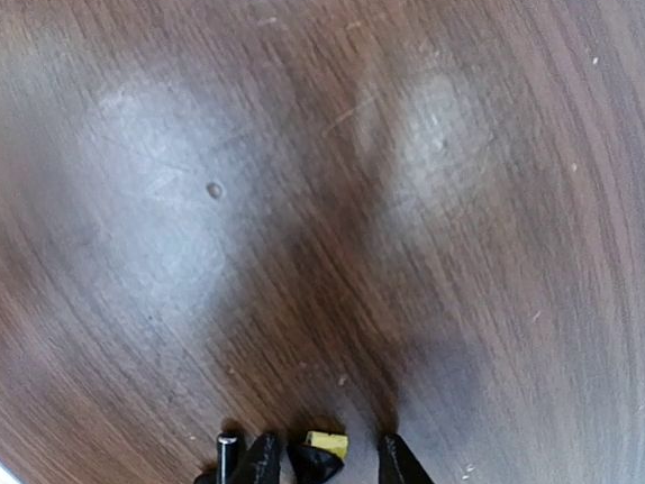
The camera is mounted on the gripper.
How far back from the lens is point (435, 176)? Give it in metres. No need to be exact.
0.07 metres.
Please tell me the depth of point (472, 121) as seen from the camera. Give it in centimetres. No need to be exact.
6 centimetres.
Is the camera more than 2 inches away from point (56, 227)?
Yes.
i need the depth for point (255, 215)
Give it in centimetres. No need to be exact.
7 centimetres.
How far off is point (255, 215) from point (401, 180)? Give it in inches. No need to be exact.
1 inch.
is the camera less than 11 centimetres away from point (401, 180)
Yes.
